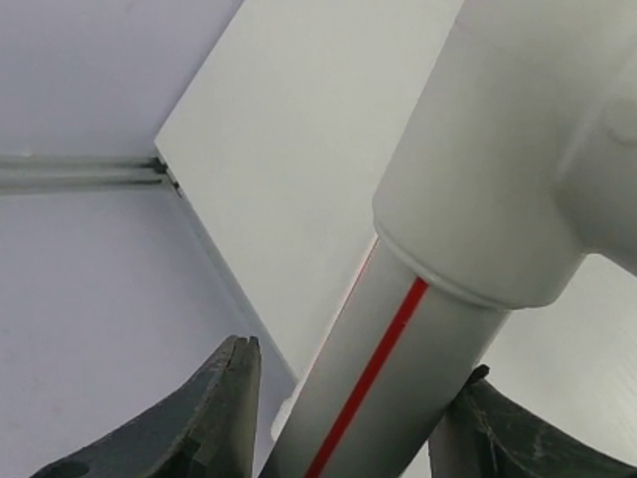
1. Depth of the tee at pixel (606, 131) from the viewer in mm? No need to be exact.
81
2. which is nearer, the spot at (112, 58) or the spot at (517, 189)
spot at (517, 189)
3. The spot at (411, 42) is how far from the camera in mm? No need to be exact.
519
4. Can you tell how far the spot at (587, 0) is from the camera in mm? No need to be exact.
80
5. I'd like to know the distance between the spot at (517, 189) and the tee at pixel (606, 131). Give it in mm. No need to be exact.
14
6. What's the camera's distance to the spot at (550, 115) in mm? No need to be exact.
85
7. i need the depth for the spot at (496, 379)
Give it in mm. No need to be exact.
499
